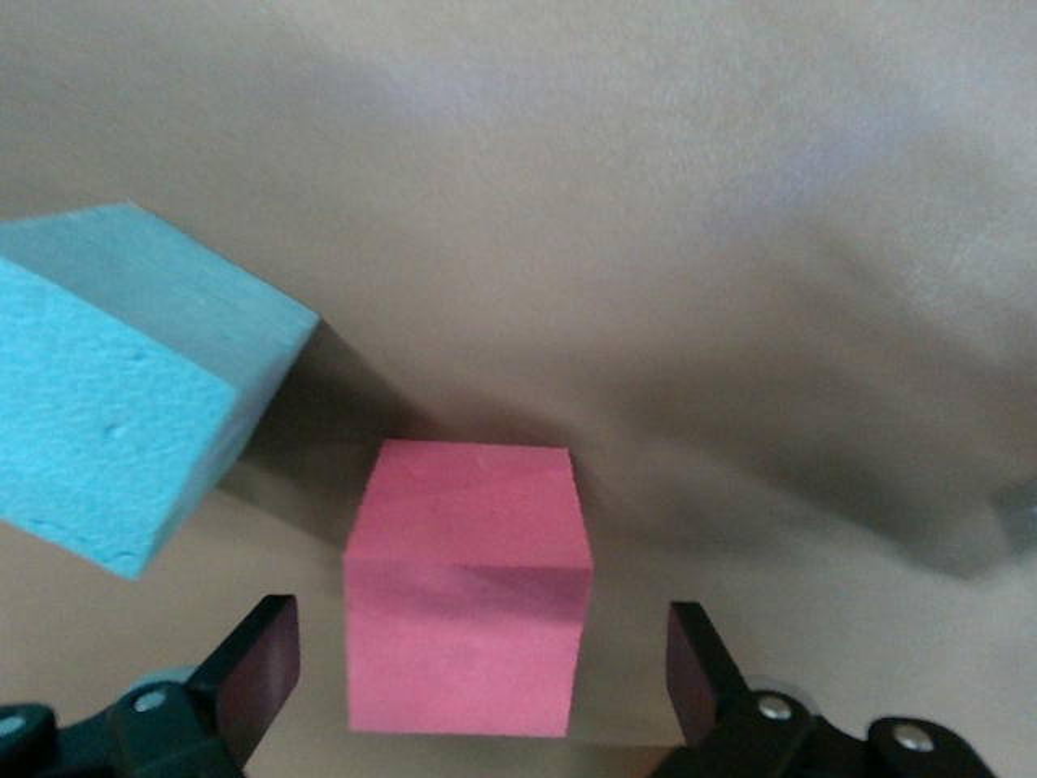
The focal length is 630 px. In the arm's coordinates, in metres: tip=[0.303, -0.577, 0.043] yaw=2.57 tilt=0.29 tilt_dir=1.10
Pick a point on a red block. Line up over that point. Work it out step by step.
Red block: at (467, 589)
Going straight down, the gripper lands at: (484, 633)
Gap right in the picture: about -0.004 m
Gap up in the picture: about 0.020 m
Picture right, in the arm's axes = (cos(yaw), sin(yaw)) = (cos(2.57), sin(2.57)) = (-0.841, 0.541)
Picture up, in the arm's axes = (-sin(yaw), cos(yaw)) = (-0.541, -0.841)
Move = gap right * picture right + gap up * picture up = -0.004 * (-0.841, 0.541) + 0.020 * (-0.541, -0.841) = (-0.007, -0.019) m
New position = tip + move = (0.303, -0.577) + (-0.007, -0.019) = (0.296, -0.596) m
Length of the move = sqrt((-0.007)^2 + (-0.019)^2) = 0.02025 m
Already lined up (within 0.02 m)? 0.02025 >= 0.02, so no
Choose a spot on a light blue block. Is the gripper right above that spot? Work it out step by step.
Light blue block: at (114, 397)
Going straight down, the gripper lands at: (484, 633)
Gap right in the picture: about -0.072 m
Gap up in the picture: about 0.073 m
Picture right, in the arm's axes = (cos(yaw), sin(yaw)) = (cos(2.57), sin(2.57)) = (-0.841, 0.541)
Picture up, in the arm's axes = (-sin(yaw), cos(yaw)) = (-0.541, -0.841)
Move = gap right * picture right + gap up * picture up = -0.072 * (-0.841, 0.541) + 0.073 * (-0.541, -0.841) = (0.021, -0.100) m
New position = tip + move = (0.303, -0.577) + (0.021, -0.100) = (0.324, -0.677) m
Length of the move = sqrt(0.021^2 + (-0.100)^2) = 0.102 m
Lined up (within 0.02 m)? 0.102 >= 0.02, so no
